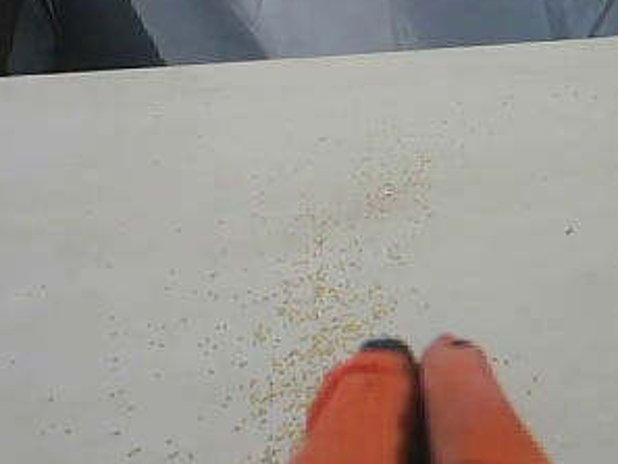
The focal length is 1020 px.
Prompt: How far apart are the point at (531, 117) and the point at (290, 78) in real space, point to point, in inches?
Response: 7.2 in

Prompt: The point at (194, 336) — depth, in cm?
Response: 48.0 cm

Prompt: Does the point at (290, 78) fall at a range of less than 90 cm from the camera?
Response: yes

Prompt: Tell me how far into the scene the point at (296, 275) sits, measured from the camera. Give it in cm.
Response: 50.9 cm

